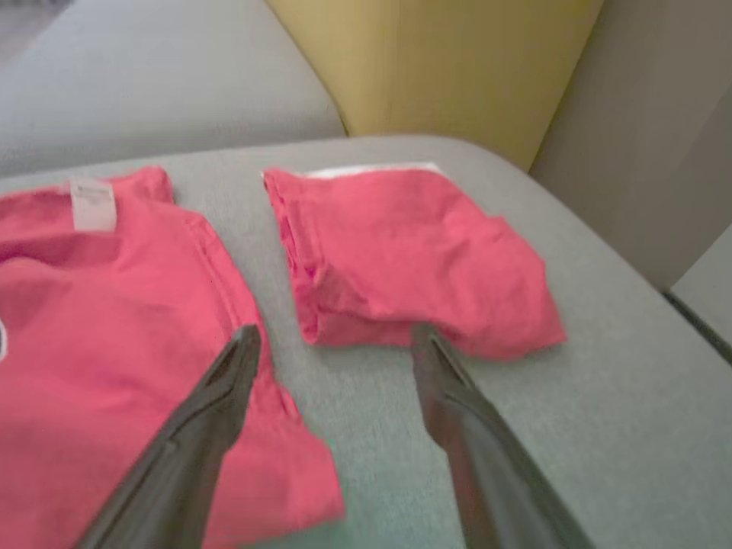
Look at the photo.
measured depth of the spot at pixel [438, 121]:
565 millimeters
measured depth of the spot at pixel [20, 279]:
183 millimeters
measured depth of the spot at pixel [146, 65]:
508 millimeters
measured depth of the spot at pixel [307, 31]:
660 millimeters
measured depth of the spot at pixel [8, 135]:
421 millimeters
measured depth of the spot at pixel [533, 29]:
519 millimeters
